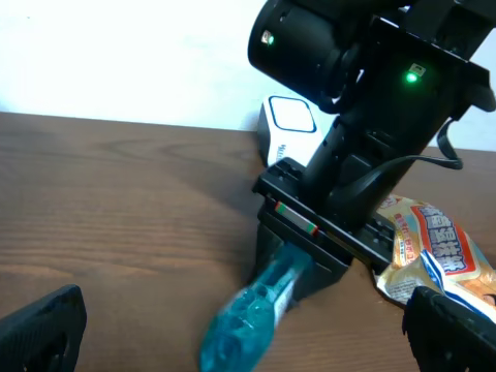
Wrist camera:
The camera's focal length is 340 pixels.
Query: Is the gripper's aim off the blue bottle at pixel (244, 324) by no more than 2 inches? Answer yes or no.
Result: No
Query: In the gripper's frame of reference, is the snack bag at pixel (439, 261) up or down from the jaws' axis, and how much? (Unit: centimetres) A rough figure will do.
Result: Down by 14 centimetres
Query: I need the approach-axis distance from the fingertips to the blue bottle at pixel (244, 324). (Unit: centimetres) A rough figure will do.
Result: 9 centimetres
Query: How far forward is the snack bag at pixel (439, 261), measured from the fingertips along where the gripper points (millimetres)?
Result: 197 millimetres
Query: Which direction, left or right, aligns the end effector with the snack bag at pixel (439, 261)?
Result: Right
